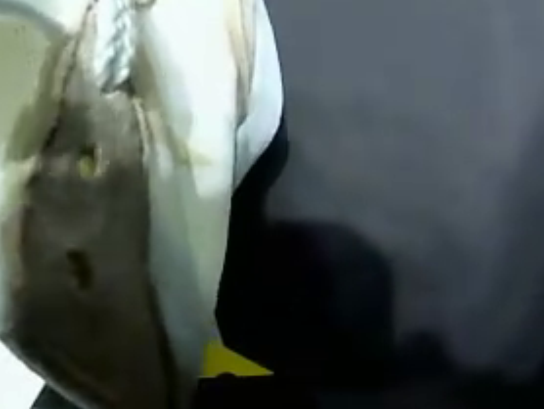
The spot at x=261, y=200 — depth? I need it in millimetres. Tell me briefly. 189 millimetres or so.
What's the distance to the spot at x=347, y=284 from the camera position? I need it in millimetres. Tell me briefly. It's about 184 millimetres away.
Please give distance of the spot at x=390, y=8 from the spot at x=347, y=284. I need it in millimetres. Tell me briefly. Roughly 138 millimetres.
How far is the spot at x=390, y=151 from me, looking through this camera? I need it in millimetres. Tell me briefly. Estimated at 188 millimetres.
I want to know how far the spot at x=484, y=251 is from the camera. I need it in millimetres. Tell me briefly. Approximately 182 millimetres.
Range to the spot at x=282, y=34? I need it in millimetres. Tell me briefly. Estimated at 195 millimetres.
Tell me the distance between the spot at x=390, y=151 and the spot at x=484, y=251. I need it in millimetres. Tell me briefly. Estimated: 68 millimetres.
